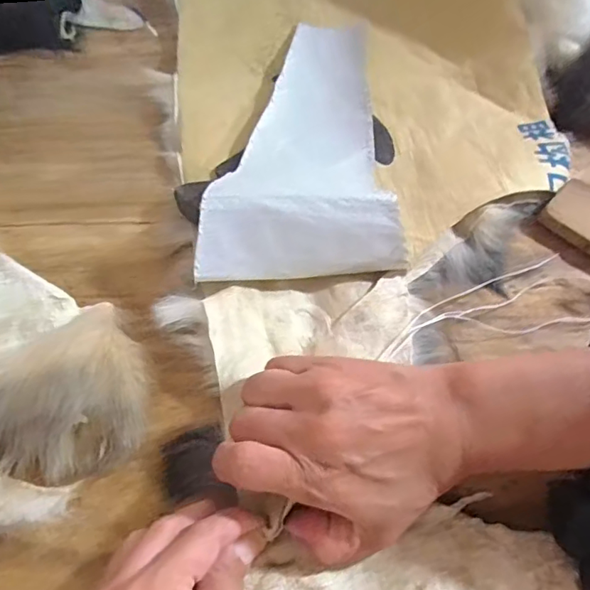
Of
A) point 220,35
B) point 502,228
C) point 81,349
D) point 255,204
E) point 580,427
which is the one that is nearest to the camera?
point 580,427

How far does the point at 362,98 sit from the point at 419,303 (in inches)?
6.92

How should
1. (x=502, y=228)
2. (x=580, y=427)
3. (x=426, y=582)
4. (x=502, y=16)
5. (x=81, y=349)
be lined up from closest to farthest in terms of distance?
(x=580, y=427) → (x=426, y=582) → (x=81, y=349) → (x=502, y=228) → (x=502, y=16)

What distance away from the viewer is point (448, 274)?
34.0cm

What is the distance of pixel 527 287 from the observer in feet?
1.12

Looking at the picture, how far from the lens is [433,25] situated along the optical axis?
421 mm

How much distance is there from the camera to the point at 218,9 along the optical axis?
44.9 cm

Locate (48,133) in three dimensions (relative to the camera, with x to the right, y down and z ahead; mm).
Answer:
(-187, -122, 405)

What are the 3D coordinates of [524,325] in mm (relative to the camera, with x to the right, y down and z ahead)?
(141, 19, 327)

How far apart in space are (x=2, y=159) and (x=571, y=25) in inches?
17.07

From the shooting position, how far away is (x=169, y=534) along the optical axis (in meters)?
0.23

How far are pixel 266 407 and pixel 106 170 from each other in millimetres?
237

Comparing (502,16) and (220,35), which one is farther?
(220,35)

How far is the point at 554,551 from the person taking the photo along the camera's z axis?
0.25 metres

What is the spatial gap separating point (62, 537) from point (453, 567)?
0.19 meters

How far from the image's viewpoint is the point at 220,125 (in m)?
0.40

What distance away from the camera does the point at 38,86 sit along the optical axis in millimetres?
429

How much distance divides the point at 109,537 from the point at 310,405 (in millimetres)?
119

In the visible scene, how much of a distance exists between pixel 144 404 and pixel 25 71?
32.1 cm

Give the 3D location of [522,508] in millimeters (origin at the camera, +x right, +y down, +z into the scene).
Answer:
(112, 106, 264)

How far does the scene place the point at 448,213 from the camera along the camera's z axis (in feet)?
1.12

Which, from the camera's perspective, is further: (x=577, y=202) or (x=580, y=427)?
(x=577, y=202)

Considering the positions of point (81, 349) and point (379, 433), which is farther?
point (81, 349)
